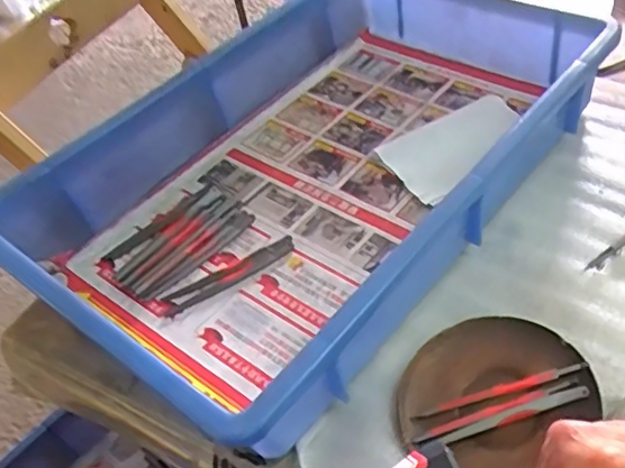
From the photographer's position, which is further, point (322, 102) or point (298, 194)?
point (322, 102)

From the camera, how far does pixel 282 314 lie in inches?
17.76

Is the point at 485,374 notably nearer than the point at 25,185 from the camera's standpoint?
Yes

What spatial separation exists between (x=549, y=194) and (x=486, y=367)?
161 mm

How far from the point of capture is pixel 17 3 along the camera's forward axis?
2.33 m

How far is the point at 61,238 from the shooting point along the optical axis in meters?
0.55

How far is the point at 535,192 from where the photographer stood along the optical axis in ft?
1.54

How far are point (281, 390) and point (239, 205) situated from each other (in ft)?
0.76

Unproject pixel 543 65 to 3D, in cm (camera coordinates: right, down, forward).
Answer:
(20.2, -14.9, 53.3)

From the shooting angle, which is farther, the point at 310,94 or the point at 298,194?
the point at 310,94

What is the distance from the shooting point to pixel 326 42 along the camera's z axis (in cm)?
63.8

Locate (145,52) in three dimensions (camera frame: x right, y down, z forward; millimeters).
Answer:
(-453, -506, 1863)

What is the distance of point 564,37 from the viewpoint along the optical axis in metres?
0.51

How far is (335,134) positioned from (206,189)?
0.12 meters

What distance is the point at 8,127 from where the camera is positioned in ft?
3.24

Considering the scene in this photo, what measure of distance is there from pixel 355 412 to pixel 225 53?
32.5 centimetres

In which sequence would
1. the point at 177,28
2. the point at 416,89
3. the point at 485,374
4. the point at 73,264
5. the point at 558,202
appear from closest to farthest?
the point at 485,374
the point at 558,202
the point at 73,264
the point at 416,89
the point at 177,28

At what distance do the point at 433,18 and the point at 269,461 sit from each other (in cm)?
43.9

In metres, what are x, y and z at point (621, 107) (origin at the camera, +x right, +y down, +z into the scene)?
(0.269, -0.112, 0.519)

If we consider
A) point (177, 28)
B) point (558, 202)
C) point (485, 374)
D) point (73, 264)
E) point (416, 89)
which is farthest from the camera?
point (177, 28)

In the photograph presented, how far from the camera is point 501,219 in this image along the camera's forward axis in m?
0.46

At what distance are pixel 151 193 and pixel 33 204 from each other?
93mm

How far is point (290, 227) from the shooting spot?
1.639 feet
